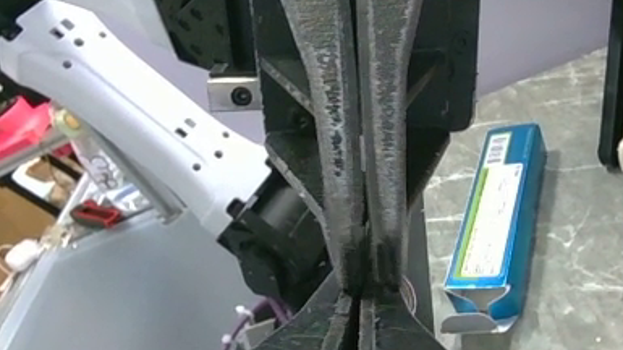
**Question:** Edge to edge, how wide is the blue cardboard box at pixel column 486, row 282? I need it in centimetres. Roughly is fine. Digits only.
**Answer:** 6

